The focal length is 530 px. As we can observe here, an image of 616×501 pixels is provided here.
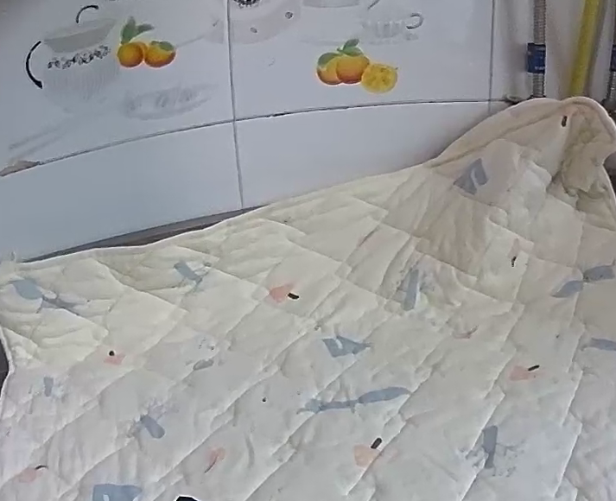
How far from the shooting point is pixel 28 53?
0.505 m

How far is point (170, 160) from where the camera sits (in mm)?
593

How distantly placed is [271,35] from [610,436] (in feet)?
1.745

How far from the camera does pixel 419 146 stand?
65.8 centimetres

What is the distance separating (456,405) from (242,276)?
0.964 ft

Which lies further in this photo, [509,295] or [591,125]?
[509,295]

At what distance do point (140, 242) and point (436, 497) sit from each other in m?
0.423

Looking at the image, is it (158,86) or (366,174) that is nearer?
(158,86)

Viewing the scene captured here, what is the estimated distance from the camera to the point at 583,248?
0.582 meters

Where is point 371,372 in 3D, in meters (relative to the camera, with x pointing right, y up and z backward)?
(0.060, -0.115, -0.493)

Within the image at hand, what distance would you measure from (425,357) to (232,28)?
41.2 cm

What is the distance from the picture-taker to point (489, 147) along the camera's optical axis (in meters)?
0.588

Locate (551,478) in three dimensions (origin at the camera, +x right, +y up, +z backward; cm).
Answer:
(17.8, -16.7, -33.8)

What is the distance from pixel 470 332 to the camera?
21.15 inches

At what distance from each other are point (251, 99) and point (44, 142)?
0.791 feet

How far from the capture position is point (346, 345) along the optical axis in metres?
0.541

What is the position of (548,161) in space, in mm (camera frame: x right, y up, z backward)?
(260, 107, -546)

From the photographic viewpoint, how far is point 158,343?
22.73 inches

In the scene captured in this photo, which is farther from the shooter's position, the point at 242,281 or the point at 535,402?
the point at 242,281

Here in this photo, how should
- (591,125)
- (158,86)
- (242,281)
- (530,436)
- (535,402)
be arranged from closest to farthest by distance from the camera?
1. (530,436)
2. (535,402)
3. (591,125)
4. (158,86)
5. (242,281)

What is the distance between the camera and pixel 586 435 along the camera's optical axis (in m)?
0.371

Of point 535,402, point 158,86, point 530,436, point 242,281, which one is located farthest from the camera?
point 242,281

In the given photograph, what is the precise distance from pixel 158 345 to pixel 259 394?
6.27 inches
